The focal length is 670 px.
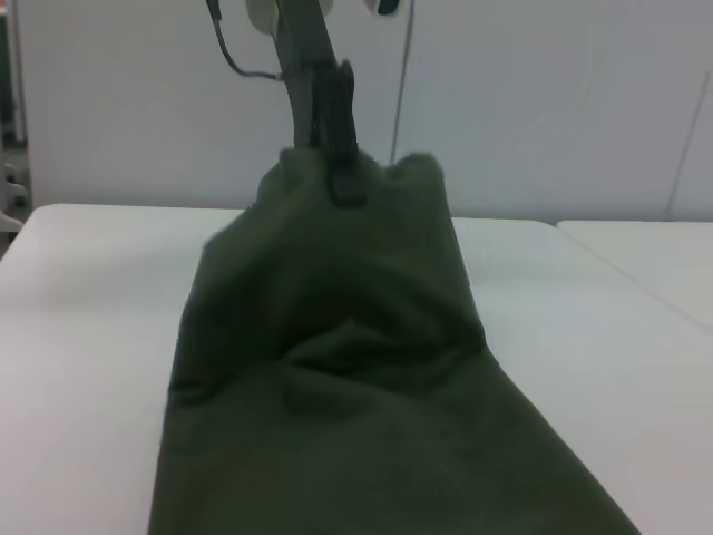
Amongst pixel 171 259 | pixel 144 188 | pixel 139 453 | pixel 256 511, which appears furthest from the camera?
pixel 144 188

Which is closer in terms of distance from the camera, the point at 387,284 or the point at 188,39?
the point at 387,284

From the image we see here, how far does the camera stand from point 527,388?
1.528 ft

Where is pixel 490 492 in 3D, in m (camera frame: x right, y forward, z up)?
(0.062, 0.330, -0.108)

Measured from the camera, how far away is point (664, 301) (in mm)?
644

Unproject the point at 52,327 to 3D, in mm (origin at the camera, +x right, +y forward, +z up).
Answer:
(-218, 478, -41)

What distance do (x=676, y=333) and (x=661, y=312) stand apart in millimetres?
42

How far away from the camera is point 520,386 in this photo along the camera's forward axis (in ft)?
1.536

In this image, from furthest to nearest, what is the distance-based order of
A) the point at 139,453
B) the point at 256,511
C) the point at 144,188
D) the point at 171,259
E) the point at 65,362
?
1. the point at 144,188
2. the point at 171,259
3. the point at 65,362
4. the point at 139,453
5. the point at 256,511

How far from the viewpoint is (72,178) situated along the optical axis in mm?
734

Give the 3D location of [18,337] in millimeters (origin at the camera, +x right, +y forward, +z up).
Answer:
(-233, 460, -46)

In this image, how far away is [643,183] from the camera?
0.894 metres

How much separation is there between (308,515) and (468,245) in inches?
18.64

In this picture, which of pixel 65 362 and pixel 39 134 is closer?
pixel 65 362

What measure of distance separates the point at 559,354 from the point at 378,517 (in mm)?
258

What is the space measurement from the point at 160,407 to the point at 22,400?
78 mm

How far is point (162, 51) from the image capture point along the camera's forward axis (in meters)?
0.701

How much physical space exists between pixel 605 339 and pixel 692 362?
65mm

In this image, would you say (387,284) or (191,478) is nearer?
(191,478)

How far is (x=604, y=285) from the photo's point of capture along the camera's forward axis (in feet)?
2.187

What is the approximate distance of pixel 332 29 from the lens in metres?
0.731

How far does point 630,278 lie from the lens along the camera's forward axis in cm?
69.4

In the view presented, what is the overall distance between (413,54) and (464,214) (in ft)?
0.683
